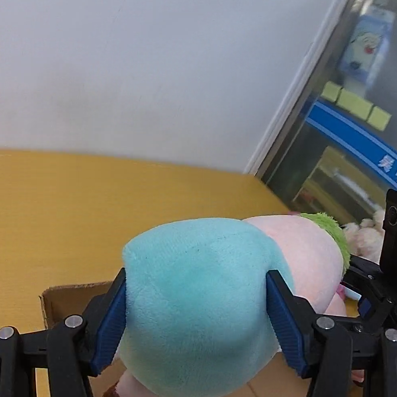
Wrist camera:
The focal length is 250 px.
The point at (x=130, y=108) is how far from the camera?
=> ~26 in
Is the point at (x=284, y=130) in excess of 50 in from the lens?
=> no
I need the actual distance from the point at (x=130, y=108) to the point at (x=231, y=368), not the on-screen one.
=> ~27 in
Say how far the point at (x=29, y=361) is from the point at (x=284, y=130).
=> ~41 in
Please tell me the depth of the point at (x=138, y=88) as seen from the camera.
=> ~25 in
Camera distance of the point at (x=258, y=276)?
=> ~4 in
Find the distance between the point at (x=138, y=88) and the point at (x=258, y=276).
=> ~26 in
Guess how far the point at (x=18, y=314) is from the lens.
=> ~9 in
